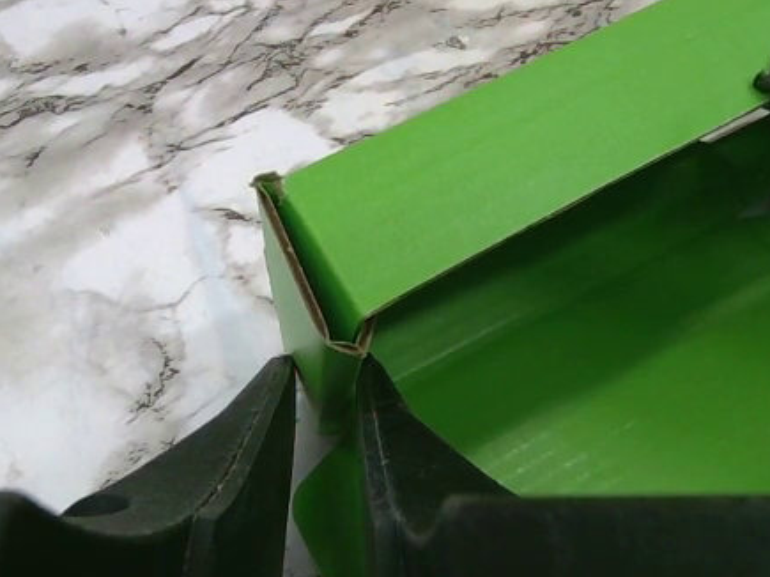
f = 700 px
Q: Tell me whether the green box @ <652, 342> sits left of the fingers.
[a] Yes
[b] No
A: b
